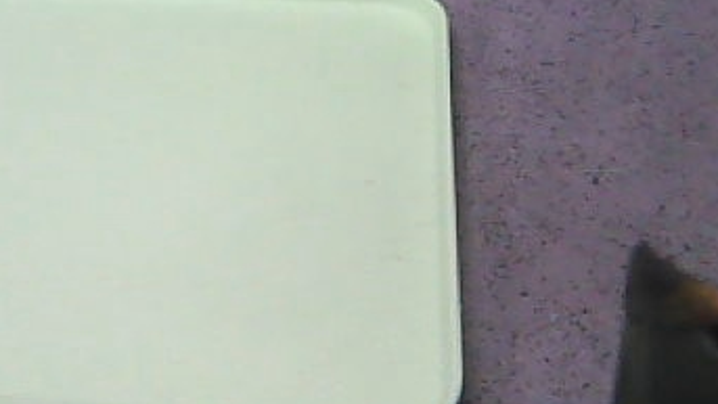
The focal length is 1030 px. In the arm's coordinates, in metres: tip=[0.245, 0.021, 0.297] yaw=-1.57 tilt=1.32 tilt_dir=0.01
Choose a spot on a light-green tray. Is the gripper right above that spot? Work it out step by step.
Light-green tray: at (168, 189)
Where the gripper would land: below the picture
Error right in the picture: about -0.050 m
Error up in the picture: about 0.231 m
Picture right, in the arm's axes = (cos(yaw), sin(yaw)) = (cos(-1.57), sin(-1.57)) = (0.001, -1.000)
Picture up, in the arm's axes = (-sin(yaw), cos(yaw)) = (1.000, 0.001)
Move = error right * picture right + error up * picture up = -0.050 * (0.001, -1.000) + 0.231 * (1.000, 0.001) = (0.231, 0.050) m
Goal = tip + move = (0.245, 0.021) + (0.231, 0.050) = (0.476, 0.071) m
Length of the move = sqrt(0.231^2 + 0.050^2) = 0.236 m
Lined up (within 0.02 m)? 0.236 >= 0.02, so no
